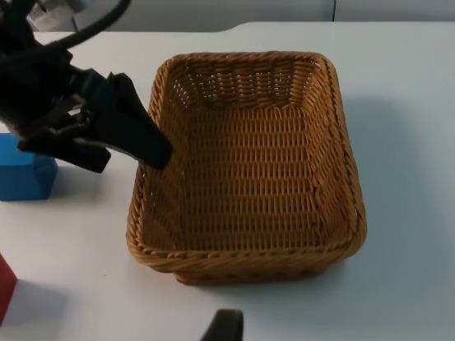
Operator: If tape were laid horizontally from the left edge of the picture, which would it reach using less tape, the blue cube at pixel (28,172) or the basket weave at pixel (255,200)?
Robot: the blue cube
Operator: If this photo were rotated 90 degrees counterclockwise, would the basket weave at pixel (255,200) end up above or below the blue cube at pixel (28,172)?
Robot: above
